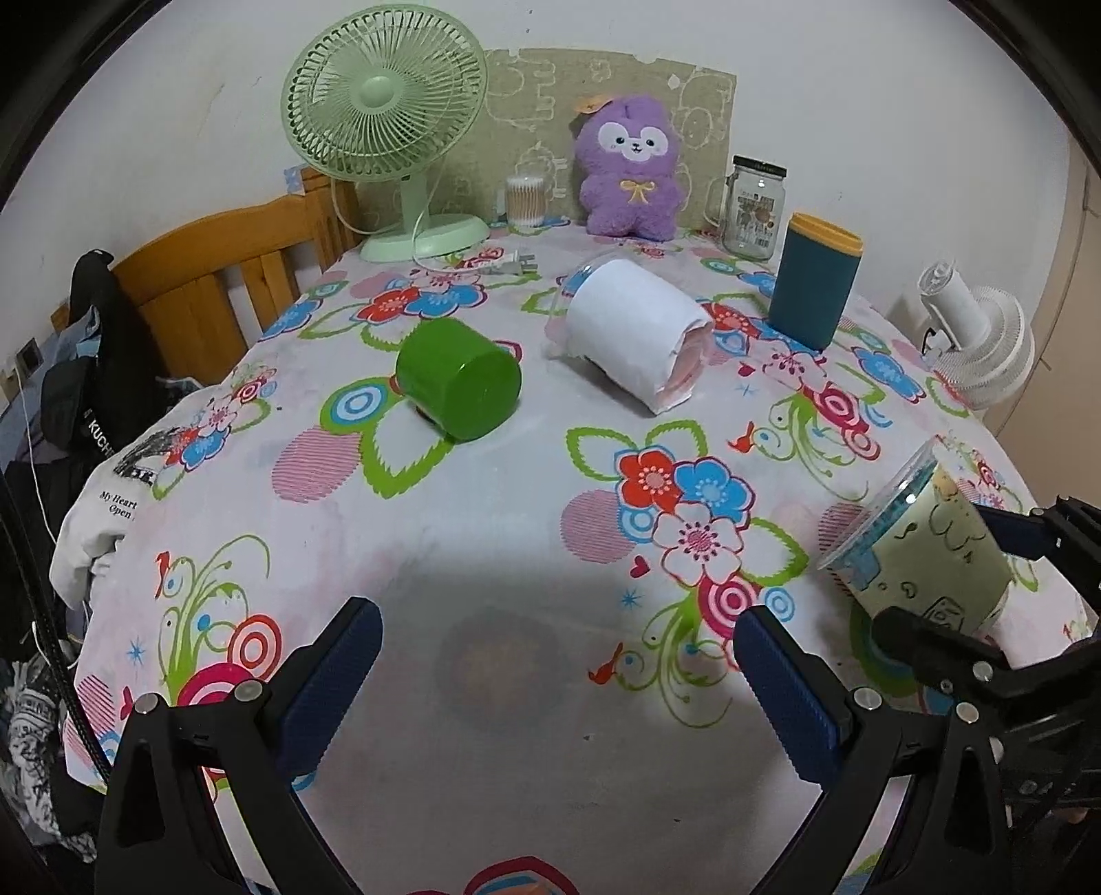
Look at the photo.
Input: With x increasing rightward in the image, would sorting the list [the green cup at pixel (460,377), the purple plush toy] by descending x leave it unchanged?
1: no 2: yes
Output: 1
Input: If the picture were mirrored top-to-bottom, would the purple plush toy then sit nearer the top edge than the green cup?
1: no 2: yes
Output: 1
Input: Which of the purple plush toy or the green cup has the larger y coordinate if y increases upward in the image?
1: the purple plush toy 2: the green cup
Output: 1
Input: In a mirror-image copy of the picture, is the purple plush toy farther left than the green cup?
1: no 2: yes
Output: 2
